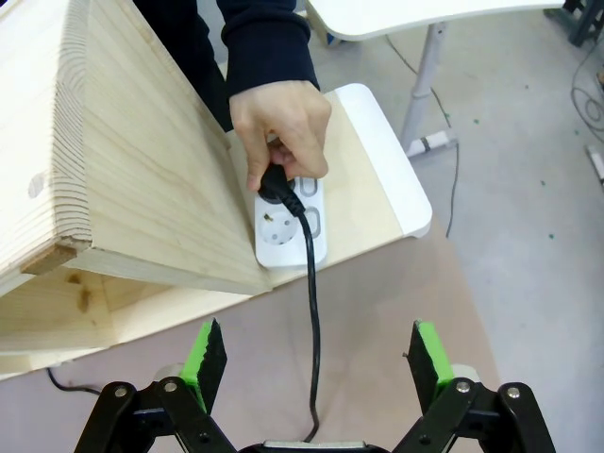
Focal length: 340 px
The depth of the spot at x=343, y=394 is 373 mm.
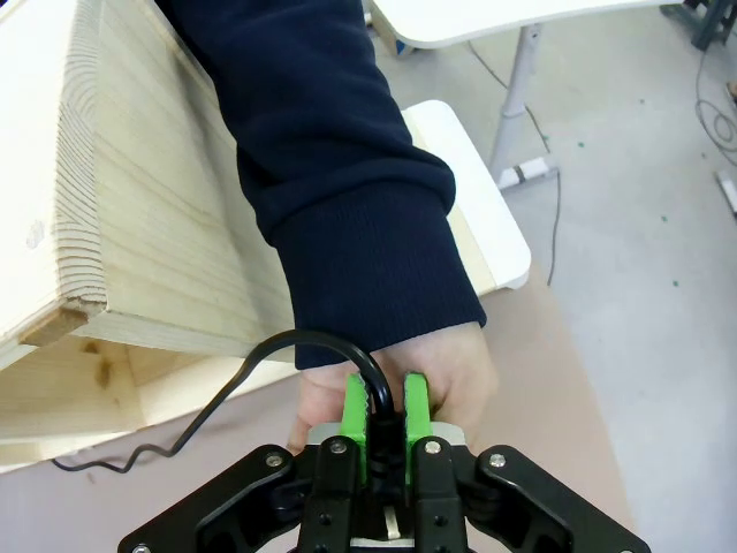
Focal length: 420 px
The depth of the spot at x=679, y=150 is 1326 mm.
